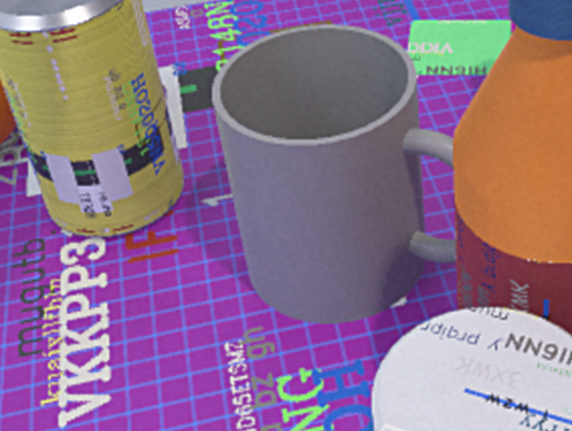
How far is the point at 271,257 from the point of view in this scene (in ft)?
1.441

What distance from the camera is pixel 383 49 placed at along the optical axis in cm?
43.6

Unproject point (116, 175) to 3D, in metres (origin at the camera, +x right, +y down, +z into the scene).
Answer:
(-0.075, -0.018, 0.483)

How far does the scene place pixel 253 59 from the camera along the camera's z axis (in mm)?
444

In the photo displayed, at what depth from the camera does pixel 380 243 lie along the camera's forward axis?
16.90 inches

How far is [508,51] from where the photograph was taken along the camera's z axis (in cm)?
28.9

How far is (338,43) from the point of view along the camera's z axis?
17.64 inches

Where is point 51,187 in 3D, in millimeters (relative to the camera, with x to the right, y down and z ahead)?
(-105, -13, 494)

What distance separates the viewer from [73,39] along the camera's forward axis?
17.11 inches

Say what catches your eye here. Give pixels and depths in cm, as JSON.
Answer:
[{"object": "bottle", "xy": [560, 168], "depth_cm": 28.5}, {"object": "can", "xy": [83, 88], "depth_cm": 45.0}]

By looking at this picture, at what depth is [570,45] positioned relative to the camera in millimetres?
273
